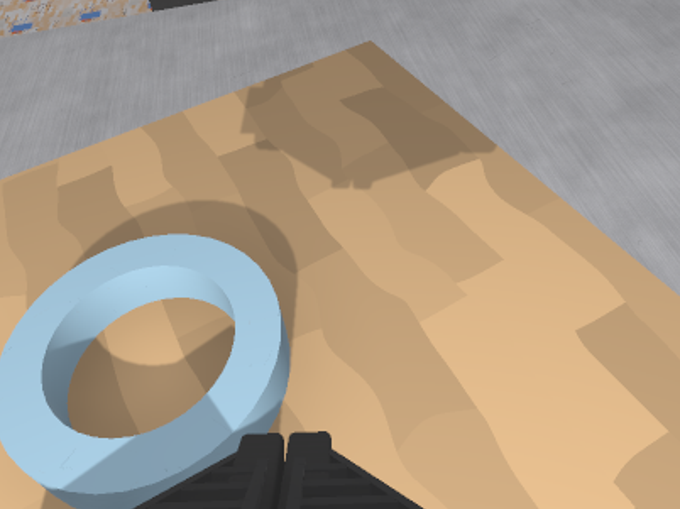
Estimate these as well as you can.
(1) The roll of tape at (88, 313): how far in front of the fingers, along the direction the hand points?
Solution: Approximately 14cm.
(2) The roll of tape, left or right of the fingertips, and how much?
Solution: Left by 10cm.
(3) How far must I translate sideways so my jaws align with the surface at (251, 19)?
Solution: Left by 5cm.
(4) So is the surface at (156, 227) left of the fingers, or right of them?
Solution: Left.
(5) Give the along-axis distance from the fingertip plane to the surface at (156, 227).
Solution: Approximately 19cm.
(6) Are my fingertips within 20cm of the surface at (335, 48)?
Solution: No.
